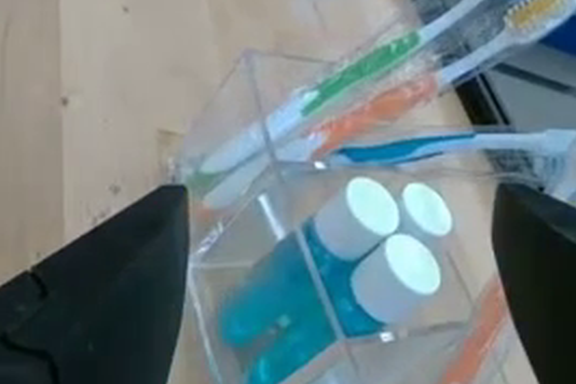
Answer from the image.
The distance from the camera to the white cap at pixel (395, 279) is twenty-two centimetres.
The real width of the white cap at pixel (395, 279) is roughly three centimetres.
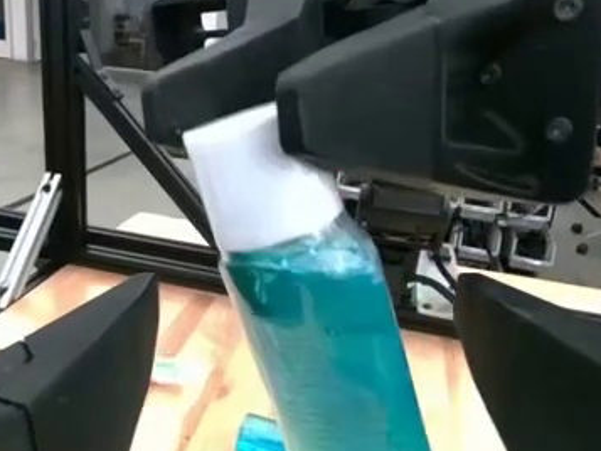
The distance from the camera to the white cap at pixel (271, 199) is eight centimetres.
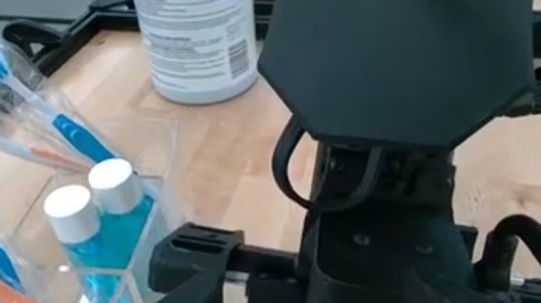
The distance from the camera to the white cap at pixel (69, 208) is twenty-four centimetres.
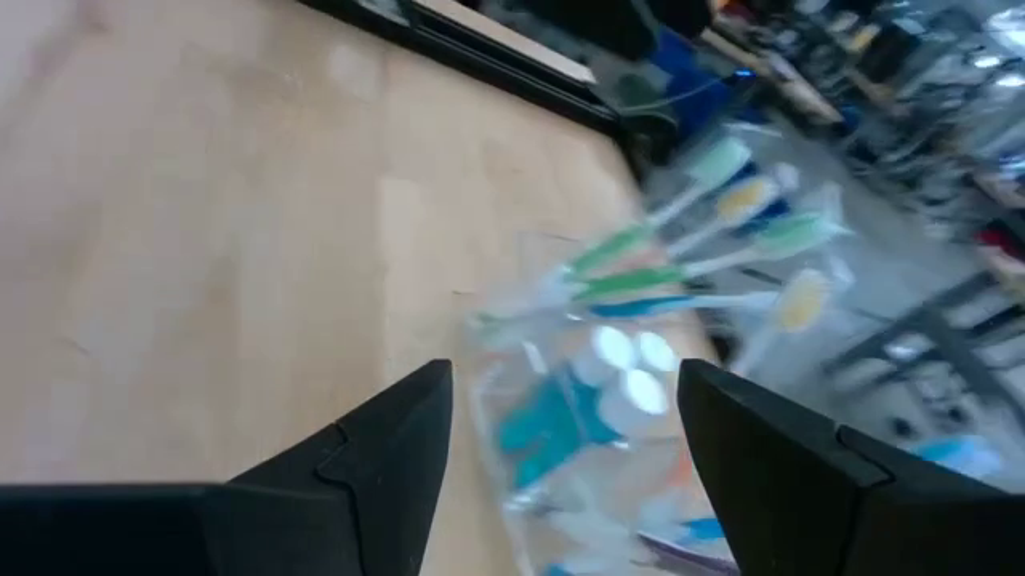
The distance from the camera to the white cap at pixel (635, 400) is twenty-two centimetres.
